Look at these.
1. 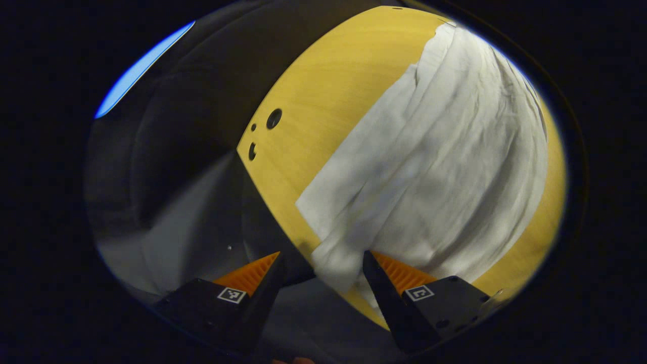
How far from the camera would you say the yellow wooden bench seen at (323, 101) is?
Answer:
Approx. 228 mm.
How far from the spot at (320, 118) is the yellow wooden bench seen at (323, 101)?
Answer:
Approx. 38 mm.
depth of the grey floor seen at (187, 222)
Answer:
Approx. 324 mm.
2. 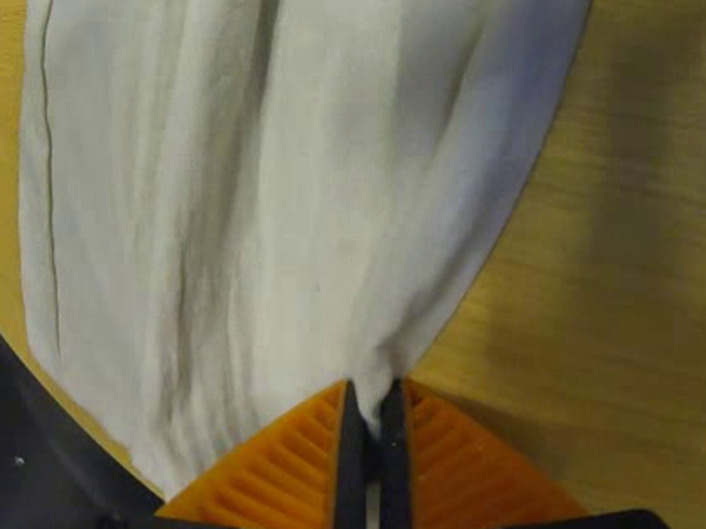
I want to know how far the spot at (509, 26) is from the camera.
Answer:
Approx. 112 mm.
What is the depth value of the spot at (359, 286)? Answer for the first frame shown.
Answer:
Approx. 138 mm.
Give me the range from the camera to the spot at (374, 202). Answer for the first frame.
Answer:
Approx. 149 mm.
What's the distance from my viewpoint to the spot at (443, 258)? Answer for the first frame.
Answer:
Approx. 98 mm.
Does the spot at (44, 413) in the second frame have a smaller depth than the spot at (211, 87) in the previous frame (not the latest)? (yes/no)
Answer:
No.
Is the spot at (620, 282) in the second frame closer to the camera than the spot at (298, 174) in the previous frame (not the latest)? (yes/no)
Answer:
Yes.
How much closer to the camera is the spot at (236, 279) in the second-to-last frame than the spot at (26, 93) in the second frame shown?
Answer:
203 mm.
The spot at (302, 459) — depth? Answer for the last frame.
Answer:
Approx. 123 mm.
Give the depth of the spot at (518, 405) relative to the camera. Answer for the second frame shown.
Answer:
Approx. 144 mm.
